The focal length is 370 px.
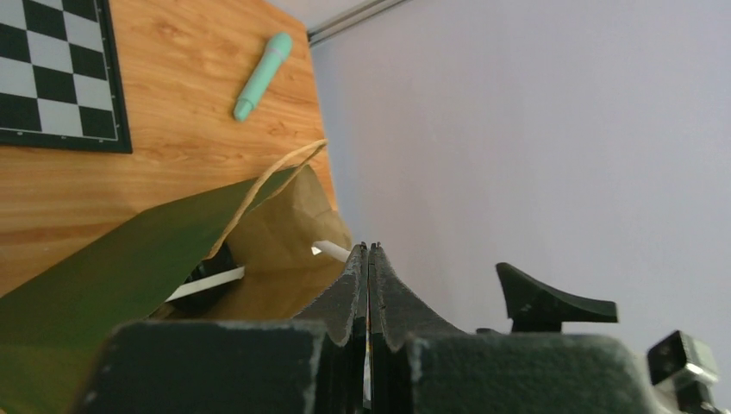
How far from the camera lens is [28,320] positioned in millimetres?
263

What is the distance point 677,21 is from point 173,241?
0.799 metres

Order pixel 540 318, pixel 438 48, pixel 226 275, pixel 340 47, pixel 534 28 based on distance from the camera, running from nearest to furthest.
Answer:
pixel 540 318, pixel 226 275, pixel 534 28, pixel 438 48, pixel 340 47

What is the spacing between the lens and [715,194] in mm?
595

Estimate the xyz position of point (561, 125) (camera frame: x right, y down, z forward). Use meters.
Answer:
(0.353, -0.159, 0.691)

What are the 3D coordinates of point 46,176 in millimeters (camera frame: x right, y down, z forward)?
(-343, -36, 388)

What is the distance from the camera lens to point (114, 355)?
0.032 metres

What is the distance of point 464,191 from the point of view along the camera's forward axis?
78.4 centimetres

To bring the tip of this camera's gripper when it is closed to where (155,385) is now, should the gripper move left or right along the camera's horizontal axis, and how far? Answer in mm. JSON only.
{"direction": "left", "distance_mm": 16}

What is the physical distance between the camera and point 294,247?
0.396 m

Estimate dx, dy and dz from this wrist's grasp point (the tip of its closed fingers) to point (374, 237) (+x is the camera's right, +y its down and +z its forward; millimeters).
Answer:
(6, 47, 741)

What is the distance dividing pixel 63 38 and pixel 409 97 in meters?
0.599

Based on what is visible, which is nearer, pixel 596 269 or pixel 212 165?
pixel 212 165

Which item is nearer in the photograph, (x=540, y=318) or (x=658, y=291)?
(x=540, y=318)

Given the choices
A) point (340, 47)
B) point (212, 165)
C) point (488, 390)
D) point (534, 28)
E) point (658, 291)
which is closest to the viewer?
point (488, 390)

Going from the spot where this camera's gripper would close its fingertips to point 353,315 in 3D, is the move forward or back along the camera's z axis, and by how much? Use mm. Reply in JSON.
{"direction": "back", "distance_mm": 68}

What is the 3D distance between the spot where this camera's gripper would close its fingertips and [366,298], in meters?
0.055

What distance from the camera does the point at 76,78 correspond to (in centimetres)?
41.0

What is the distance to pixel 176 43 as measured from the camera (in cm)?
55.5

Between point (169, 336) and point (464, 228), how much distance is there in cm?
78.6

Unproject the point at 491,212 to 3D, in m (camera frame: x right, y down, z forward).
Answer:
(0.244, 0.004, 0.761)

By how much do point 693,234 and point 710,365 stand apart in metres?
0.422

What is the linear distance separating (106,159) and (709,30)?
0.894 meters

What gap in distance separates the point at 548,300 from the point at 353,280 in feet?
1.082

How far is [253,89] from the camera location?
0.644 metres

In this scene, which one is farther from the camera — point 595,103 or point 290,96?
point 290,96

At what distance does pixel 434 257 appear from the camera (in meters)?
0.826
